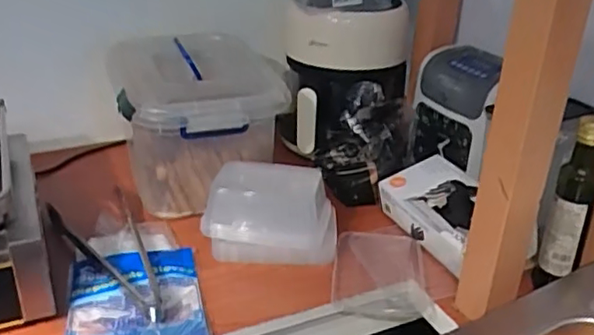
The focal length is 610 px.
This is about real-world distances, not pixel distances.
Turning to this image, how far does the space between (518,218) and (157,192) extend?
52.8 cm

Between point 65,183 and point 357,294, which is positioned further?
point 65,183

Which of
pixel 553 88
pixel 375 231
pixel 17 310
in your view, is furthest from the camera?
pixel 375 231

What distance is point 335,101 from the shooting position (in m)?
1.05

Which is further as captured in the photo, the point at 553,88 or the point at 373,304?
the point at 373,304

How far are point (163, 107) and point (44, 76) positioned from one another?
0.37m

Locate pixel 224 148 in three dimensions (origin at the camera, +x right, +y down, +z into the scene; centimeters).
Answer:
(-10.9, -2.9, 90.8)

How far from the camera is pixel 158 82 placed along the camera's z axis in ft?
3.14

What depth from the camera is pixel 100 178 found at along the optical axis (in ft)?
3.31

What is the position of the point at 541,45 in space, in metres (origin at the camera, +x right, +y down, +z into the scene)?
(0.234, -0.117, 0.582)

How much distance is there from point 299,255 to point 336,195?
20.0cm

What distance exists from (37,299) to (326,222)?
392 millimetres

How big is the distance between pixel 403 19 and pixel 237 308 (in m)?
0.59

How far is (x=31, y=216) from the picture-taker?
67.9 centimetres

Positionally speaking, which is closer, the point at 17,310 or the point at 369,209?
the point at 17,310

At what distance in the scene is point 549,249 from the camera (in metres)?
0.76

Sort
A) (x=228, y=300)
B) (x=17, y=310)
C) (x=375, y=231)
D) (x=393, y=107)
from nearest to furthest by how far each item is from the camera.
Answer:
(x=17, y=310) → (x=228, y=300) → (x=375, y=231) → (x=393, y=107)

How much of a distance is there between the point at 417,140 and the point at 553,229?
349mm

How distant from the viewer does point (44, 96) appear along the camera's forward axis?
1080 mm

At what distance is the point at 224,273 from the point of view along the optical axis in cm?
83.2

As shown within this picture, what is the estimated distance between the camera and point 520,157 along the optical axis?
0.64 m

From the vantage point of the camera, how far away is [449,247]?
806 millimetres

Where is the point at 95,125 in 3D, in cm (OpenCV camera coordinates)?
(-36.5, -7.7, 109.8)
